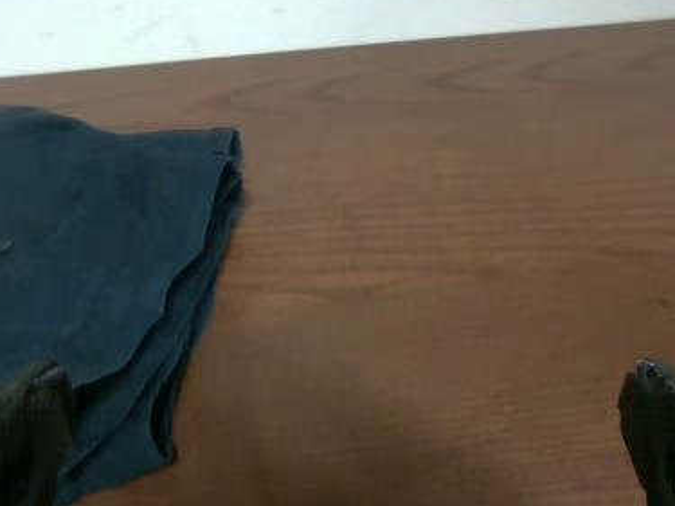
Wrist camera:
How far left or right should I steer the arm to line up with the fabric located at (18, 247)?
184 millimetres left to line up with the fabric.
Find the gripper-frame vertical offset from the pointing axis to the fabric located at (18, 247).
Go 102 millimetres down.
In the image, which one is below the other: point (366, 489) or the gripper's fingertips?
In the image, point (366, 489) is below the gripper's fingertips.
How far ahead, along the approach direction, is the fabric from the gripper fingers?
204 millimetres more.
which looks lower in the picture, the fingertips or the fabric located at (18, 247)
The fingertips are lower in the picture.
